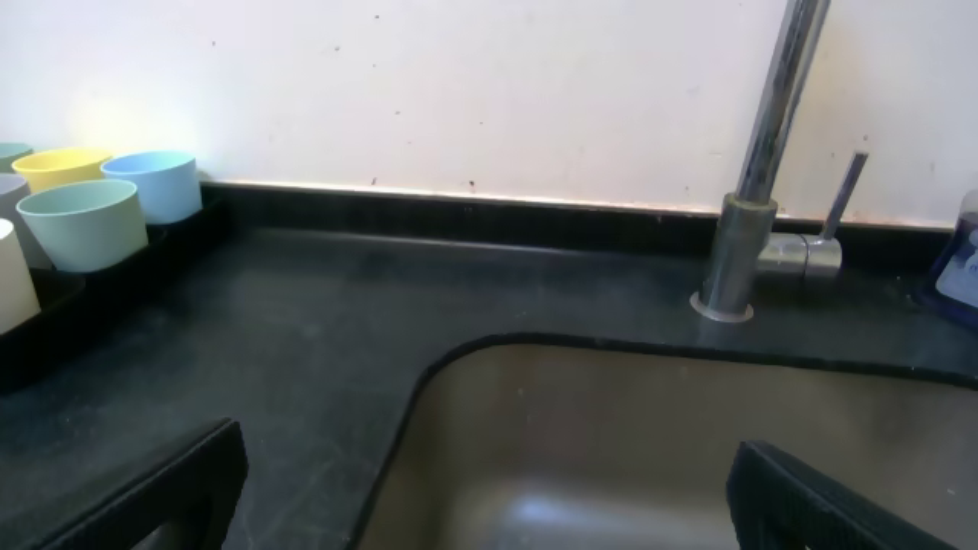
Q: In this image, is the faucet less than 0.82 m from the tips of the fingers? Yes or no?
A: yes
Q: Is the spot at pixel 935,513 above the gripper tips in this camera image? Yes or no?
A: No.
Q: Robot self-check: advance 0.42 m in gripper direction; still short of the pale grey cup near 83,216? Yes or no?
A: no
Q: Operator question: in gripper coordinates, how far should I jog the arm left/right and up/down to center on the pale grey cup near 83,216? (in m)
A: It's 0.297 m to the left and 0.053 m down.
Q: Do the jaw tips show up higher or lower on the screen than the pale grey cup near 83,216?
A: The jaw tips are lower in the picture.
